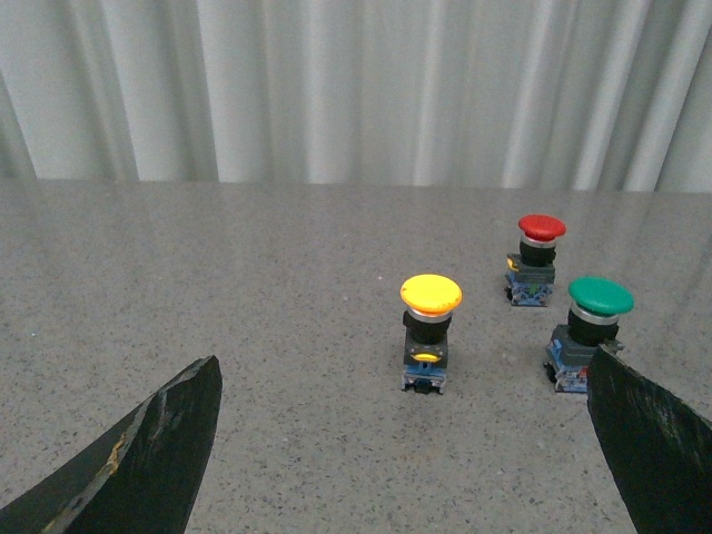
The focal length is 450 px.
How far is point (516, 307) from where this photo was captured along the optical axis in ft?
1.311

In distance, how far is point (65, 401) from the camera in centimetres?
29.6

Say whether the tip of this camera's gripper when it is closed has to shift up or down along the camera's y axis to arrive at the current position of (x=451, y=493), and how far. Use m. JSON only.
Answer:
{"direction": "down", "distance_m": 0.100}

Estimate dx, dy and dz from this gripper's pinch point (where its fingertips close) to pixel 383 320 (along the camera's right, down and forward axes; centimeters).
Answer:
(1.3, 2.2, 27.9)

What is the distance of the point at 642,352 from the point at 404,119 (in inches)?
18.09

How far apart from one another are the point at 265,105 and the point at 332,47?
13.4 centimetres

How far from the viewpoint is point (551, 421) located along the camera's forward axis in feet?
0.930

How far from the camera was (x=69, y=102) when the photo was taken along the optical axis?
67.9 cm

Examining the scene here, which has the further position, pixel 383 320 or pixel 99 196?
pixel 99 196

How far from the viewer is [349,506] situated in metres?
0.231

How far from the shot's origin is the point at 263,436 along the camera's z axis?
0.888 ft

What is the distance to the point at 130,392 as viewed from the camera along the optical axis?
0.303m

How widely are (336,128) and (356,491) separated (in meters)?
0.548

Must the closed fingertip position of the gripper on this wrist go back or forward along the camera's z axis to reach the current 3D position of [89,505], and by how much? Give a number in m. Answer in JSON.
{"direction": "back", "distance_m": 0.043}

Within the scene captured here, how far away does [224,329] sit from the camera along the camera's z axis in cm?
36.8

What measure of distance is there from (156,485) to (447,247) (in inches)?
18.20

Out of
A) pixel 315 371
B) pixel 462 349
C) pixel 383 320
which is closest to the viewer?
pixel 315 371

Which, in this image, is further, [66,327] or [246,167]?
[246,167]

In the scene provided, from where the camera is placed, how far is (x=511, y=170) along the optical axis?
686 millimetres

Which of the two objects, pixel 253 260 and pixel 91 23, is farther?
pixel 91 23

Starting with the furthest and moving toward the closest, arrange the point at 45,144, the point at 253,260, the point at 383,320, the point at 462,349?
1. the point at 45,144
2. the point at 253,260
3. the point at 383,320
4. the point at 462,349

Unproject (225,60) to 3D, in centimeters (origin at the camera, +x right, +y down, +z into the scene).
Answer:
(-18.3, -29.9, 62.0)

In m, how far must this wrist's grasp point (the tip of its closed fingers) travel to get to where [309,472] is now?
0.178

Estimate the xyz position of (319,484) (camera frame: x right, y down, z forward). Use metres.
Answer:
(-0.020, 0.116, 0.242)

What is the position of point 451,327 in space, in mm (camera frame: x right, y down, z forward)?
(80, 45, 372)

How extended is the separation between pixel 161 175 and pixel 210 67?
0.195 meters

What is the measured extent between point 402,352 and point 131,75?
1.873 feet
